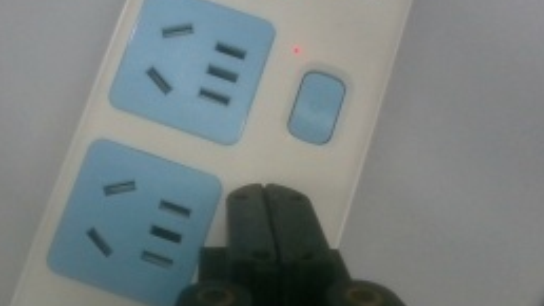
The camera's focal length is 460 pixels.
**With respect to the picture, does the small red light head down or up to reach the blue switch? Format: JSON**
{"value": "down"}

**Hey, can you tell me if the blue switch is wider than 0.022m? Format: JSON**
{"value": false}

